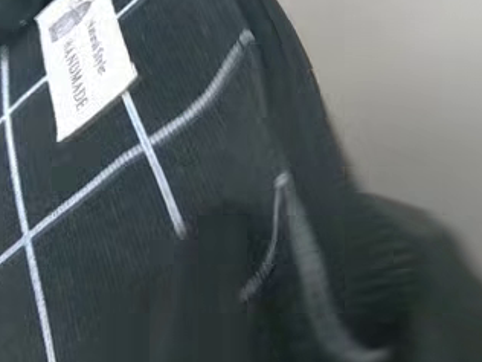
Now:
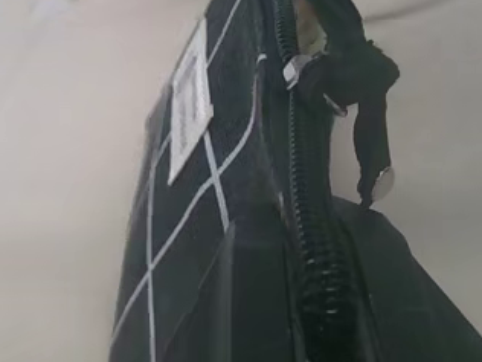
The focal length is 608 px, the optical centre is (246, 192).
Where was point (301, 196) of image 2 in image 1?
on the gripper
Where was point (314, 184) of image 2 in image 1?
on the gripper
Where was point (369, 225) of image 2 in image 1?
on the gripper
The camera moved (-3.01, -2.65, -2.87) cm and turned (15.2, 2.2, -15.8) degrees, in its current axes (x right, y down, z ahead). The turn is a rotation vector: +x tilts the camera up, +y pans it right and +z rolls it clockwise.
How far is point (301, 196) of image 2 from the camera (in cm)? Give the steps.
In image 1: it moves with the camera, so can't triangulate
Estimated depth ≈ 8.3 cm
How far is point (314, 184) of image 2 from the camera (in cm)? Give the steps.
In image 1: it moves with the camera, so can't triangulate
Estimated depth ≈ 8.5 cm
